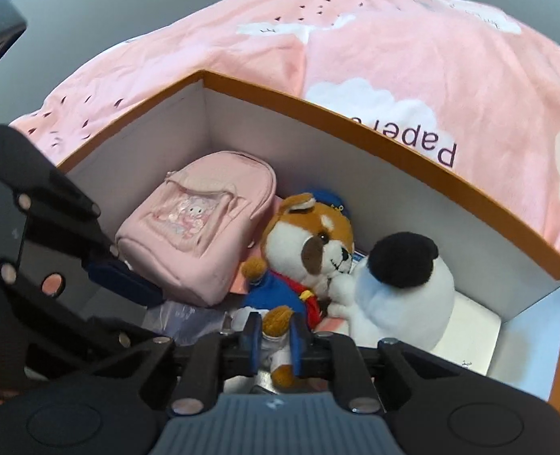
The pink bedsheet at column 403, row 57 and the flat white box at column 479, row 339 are 276 millimeters apart.
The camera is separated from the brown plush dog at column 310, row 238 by 178 millimeters.
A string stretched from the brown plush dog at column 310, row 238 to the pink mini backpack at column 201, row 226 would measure 70 millimeters.
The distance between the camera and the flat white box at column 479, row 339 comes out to 170 millimeters.
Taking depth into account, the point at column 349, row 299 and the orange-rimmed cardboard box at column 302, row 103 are 118 millimeters apart.
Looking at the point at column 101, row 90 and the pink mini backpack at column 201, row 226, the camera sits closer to the pink mini backpack at column 201, row 226.
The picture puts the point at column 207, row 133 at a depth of 241 millimeters.
